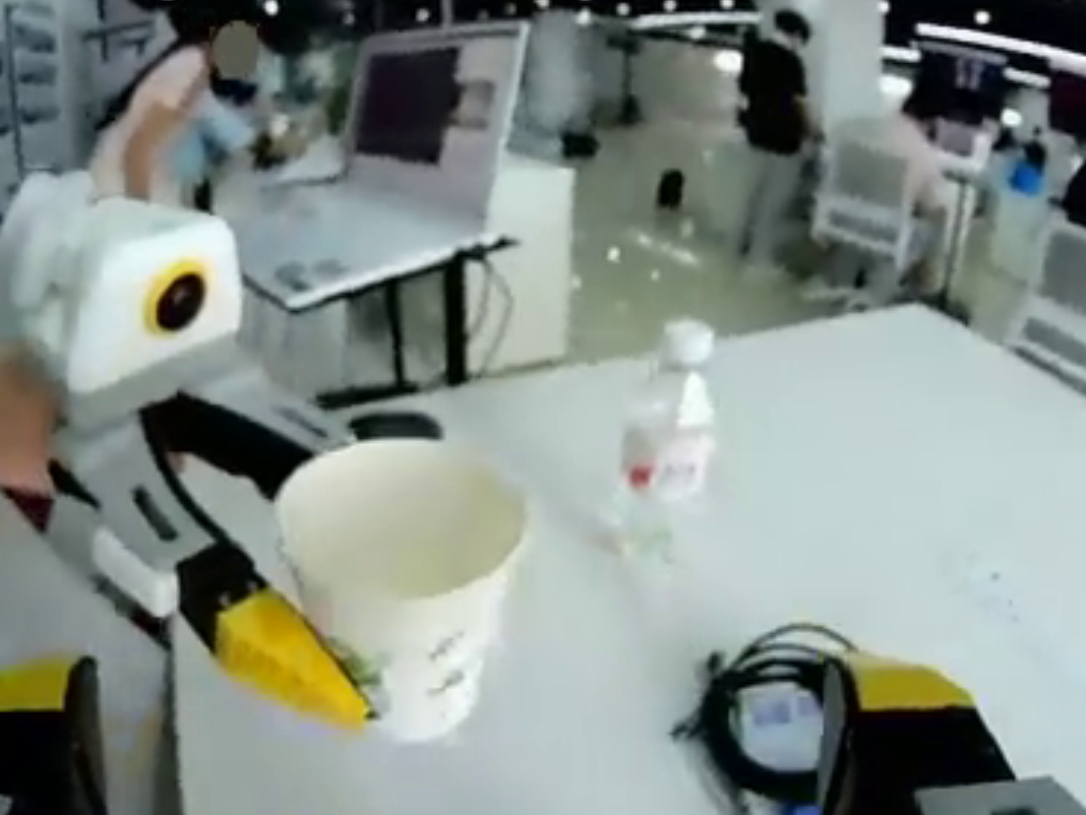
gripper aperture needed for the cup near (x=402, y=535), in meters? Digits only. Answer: 0.058
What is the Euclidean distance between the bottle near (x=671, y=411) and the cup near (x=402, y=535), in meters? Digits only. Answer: 0.248
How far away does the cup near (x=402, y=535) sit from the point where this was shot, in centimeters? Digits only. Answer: 17.6
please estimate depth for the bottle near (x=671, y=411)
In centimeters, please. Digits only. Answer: 37.3
